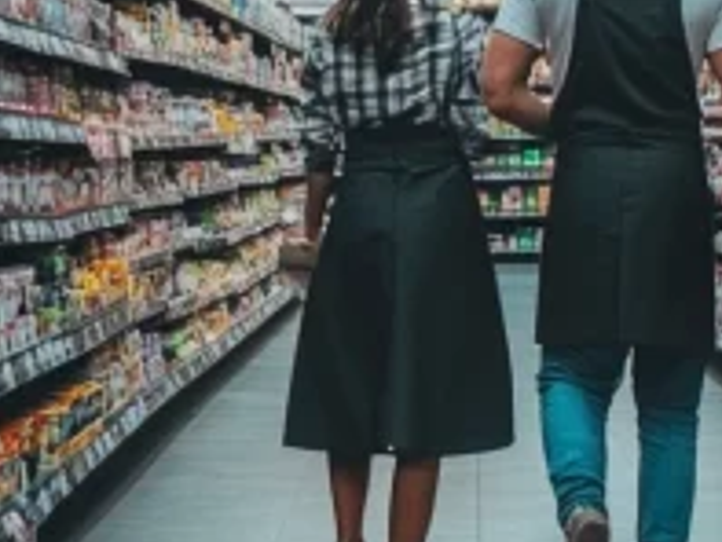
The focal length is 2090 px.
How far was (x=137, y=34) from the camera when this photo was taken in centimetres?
756

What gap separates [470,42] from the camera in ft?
14.7

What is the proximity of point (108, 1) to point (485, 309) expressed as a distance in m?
3.54

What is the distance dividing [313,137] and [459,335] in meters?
0.61

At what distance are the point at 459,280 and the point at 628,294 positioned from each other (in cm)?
45

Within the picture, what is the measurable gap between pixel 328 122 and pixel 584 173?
697 millimetres

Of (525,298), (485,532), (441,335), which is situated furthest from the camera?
(525,298)

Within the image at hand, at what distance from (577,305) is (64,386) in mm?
2263

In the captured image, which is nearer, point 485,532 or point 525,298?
point 485,532

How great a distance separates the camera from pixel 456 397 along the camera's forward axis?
174 inches

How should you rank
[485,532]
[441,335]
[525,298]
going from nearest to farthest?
[441,335] → [485,532] → [525,298]

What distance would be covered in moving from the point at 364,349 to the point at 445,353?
193 millimetres

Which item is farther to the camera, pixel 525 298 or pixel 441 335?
pixel 525 298

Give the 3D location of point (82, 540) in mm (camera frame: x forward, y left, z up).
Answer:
(5495, 715, -695)

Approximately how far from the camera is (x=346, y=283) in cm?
450

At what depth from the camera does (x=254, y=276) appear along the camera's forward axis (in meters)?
11.5

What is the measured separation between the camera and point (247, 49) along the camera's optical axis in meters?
11.4

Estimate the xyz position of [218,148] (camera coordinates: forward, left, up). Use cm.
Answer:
(1037, 70, 61)

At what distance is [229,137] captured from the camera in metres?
10.2

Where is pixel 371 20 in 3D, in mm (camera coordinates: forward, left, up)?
(4436, -24, 535)

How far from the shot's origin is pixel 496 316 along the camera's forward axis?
4521mm

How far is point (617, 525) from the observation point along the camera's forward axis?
554 centimetres
